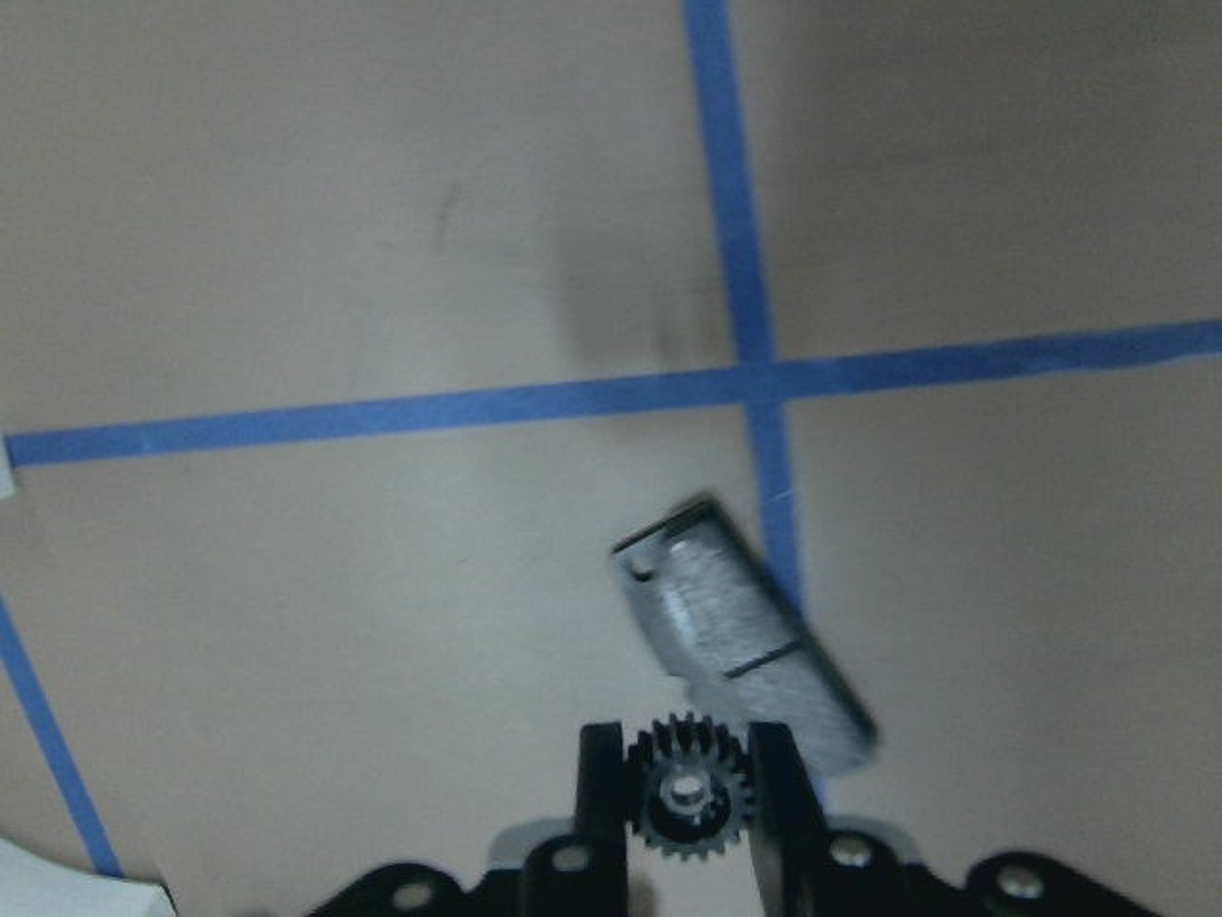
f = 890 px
Quick check: width of the small black toothed gear, in metres? Roughly is fine.
Answer: 0.02 metres
Find the distance between the small black toothed gear and the camera. (Unit: metres) Roughly is fine.
Answer: 0.14 metres
